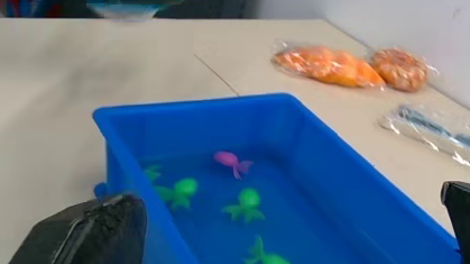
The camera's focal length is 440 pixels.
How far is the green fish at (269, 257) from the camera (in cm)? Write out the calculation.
Actual span: about 3.0 cm
Endpoints: (250, 252), (288, 262)
Span in pixels = sqrt((288 - 250)^2 + (262 - 252)^2) = 39 px
Distance from the camera = focal length * actual span / span in pixels = 440 * 3.0 / 39 = 33.8 cm
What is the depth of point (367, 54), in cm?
79.8
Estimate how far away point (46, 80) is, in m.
0.48
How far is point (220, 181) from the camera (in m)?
0.39
